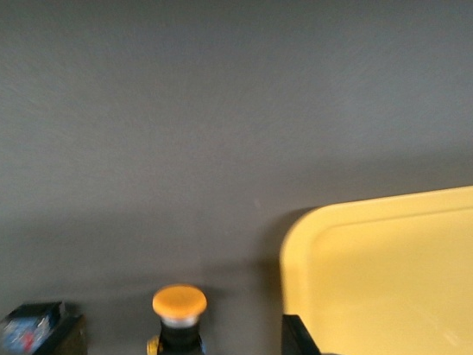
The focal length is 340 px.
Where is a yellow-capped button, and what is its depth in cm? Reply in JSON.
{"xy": [180, 301], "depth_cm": 23.6}
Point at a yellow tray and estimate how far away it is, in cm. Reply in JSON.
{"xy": [378, 271], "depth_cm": 25.2}
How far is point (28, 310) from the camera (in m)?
0.25
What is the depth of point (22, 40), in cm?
22.4
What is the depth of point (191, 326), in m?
0.24
